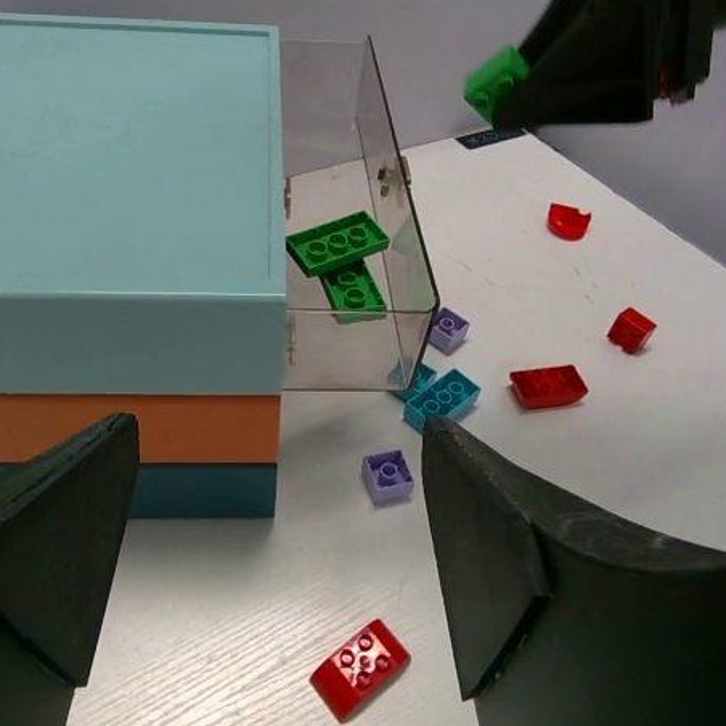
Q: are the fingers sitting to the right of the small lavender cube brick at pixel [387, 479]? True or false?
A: False
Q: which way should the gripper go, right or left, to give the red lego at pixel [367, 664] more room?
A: Left
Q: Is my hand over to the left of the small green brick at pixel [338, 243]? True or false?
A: True
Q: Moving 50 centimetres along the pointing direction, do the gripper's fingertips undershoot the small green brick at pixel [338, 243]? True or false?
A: False
